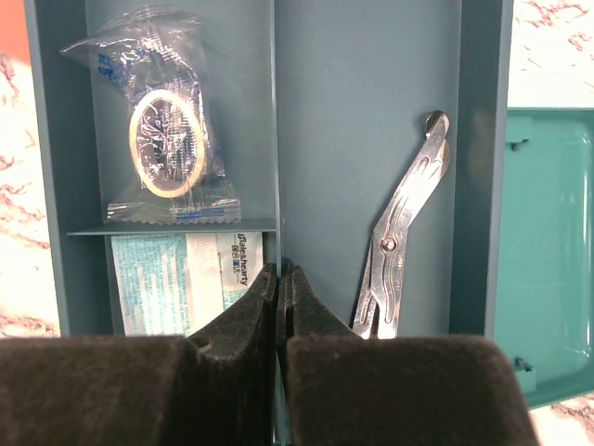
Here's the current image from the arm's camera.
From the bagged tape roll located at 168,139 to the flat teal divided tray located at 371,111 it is 8 centimeters.
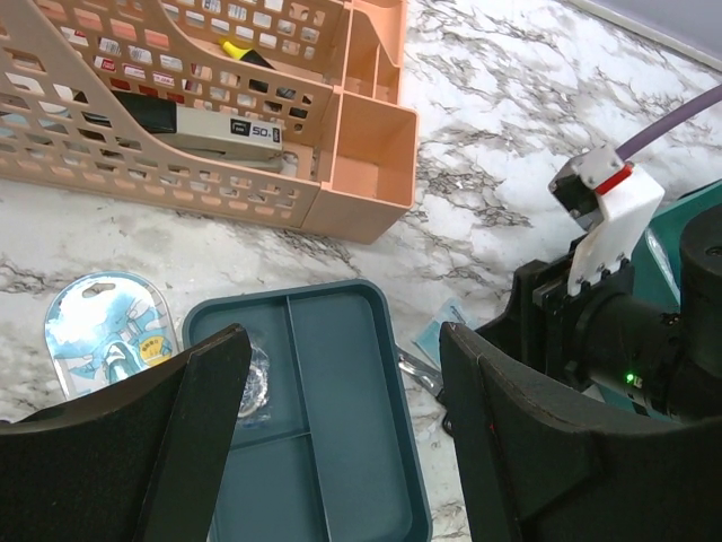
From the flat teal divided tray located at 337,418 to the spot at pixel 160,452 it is 28 centimeters.
